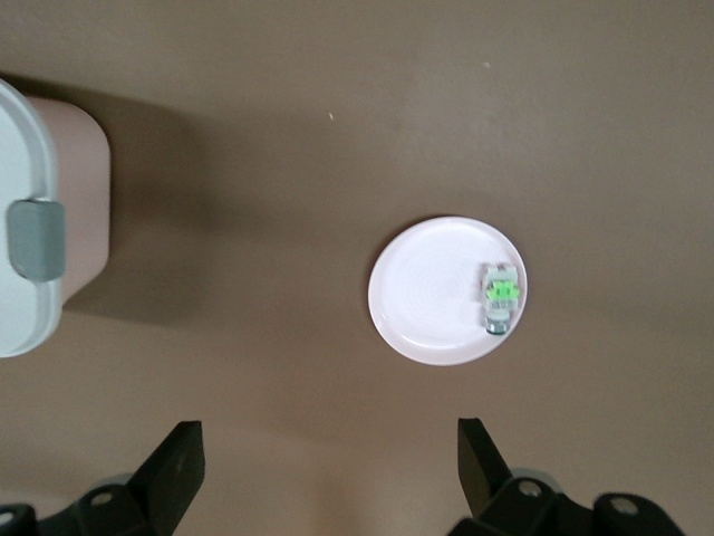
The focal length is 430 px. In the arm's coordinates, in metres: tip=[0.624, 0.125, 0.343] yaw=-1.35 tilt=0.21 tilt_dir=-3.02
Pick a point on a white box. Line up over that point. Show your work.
White box: at (29, 166)
Going straight down, the gripper lands at: (352, 224)
Error right in the image ≈ -0.233 m
Error up in the image ≈ 0.083 m
Image right, in the arm's axes = (cos(yaw), sin(yaw)) = (cos(-1.35), sin(-1.35)) = (0.219, -0.976)
Image up, in the arm's axes = (-sin(yaw), cos(yaw)) = (0.976, 0.219)
Move = error right · image right + error up · image up = -0.233 · (0.219, -0.976) + 0.083 · (0.976, 0.219) = (0.030, 0.246) m
New position = tip + move = (0.624, 0.125) + (0.030, 0.246) = (0.654, 0.371) m
Length of the move = √(0.030² + 0.246²) = 0.248 m
Lined up to begin with (within 0.02 m)? 0.248 ≥ 0.02, so no
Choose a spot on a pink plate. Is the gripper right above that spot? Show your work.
Pink plate: at (430, 303)
Going straight down, the gripper lands at: (352, 224)
Error right in the image ≈ 0.091 m
Error up in the image ≈ -0.095 m
Image right, in the arm's axes = (cos(yaw), sin(yaw)) = (cos(-1.35), sin(-1.35)) = (0.219, -0.976)
Image up, in the arm's axes = (-sin(yaw), cos(yaw)) = (0.976, 0.219)
Move = error right · image right + error up · image up = 0.091 · (0.219, -0.976) + (-0.095) · (0.976, 0.219) = (-0.073, -0.110) m
New position = tip + move = (0.624, 0.125) + (-0.073, -0.110) = (0.551, 0.015) m
Length of the move = √((-0.073)² + (-0.110)²) = 0.132 m
Lined up (within 0.02 m)? 0.132 ≥ 0.02, so no
